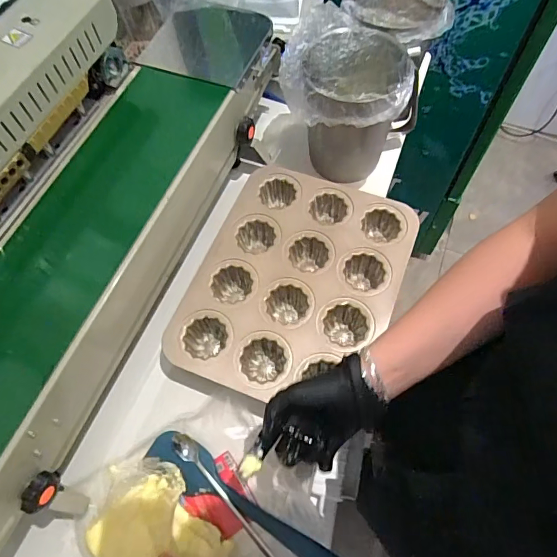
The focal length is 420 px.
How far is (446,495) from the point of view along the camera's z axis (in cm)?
34.8

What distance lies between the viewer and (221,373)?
50.0 cm

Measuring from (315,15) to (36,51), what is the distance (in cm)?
34.0

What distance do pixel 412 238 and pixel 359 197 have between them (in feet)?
0.315

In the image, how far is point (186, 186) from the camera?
669mm

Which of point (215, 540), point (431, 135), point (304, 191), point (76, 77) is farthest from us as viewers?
point (431, 135)

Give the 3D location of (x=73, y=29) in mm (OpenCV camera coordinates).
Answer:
(-227, -276, 474)

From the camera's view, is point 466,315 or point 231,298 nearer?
point 466,315

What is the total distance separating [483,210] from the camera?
1512 mm

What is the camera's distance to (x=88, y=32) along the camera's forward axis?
0.498 metres

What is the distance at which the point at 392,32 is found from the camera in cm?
56.4

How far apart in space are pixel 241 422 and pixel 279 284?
0.585 ft

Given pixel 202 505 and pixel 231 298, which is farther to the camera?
pixel 231 298

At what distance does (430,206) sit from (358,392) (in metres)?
0.910

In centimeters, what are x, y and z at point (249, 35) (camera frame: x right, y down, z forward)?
(-4.3, -35.9, 62.4)

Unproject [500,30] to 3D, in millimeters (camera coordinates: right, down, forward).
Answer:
(382, -425, 715)

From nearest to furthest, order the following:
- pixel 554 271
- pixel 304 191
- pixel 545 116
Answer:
pixel 554 271, pixel 304 191, pixel 545 116

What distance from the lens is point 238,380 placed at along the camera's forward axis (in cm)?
49.4

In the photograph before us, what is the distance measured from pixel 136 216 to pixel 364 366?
50.1cm

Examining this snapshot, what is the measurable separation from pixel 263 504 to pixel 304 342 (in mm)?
190

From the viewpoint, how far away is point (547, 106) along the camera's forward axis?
56.86 inches

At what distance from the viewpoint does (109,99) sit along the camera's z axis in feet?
1.854

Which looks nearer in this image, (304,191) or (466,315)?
(466,315)
